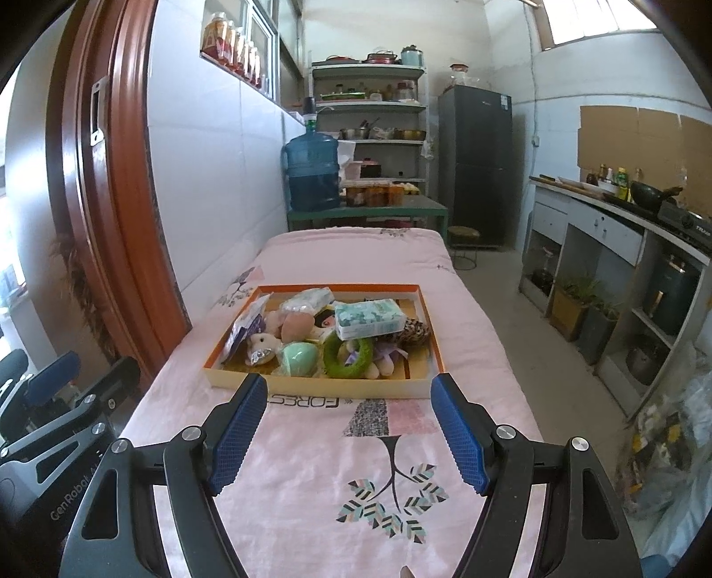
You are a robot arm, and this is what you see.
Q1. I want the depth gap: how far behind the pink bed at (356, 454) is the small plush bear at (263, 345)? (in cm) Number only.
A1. 10.0

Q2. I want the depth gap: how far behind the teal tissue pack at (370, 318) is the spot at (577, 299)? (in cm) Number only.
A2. 72.7

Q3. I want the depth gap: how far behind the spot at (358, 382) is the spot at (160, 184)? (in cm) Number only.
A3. 4.8

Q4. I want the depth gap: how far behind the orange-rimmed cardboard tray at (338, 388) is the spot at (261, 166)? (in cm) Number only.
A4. 56.1

